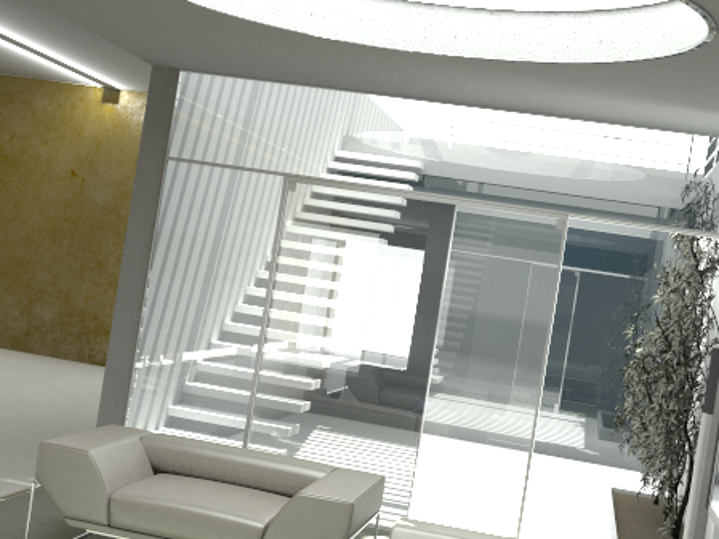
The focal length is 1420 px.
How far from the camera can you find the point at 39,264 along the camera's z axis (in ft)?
55.2

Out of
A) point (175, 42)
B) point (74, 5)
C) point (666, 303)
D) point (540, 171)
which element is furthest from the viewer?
point (666, 303)

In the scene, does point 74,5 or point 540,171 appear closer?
point 74,5

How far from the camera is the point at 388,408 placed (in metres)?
8.90

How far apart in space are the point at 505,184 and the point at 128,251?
2.47m

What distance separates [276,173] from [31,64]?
292 inches

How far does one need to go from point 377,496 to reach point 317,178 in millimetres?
2695

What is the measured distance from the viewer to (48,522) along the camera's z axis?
7430 millimetres

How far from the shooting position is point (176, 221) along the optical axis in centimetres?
919

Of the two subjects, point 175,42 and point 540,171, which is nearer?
point 175,42

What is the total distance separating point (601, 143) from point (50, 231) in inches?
377

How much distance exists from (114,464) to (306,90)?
11.0 ft

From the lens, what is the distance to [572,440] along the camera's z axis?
14.8 metres

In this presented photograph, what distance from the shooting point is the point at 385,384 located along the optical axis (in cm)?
891

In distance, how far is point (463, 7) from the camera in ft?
23.1

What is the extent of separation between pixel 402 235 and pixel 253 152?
111cm

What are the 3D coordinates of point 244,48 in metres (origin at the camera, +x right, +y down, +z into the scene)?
(-0.65, -1.24, 7.90)

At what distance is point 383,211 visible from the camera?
894 centimetres

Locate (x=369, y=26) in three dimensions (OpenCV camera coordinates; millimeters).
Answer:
(45, -1212, 7081)

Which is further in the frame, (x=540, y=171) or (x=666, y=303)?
(x=666, y=303)

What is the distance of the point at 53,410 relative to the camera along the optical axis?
11987 mm

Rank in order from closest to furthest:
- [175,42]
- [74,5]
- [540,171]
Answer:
[74,5]
[175,42]
[540,171]

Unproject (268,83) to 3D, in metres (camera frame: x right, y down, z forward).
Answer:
(-0.59, -1.20, 9.12)
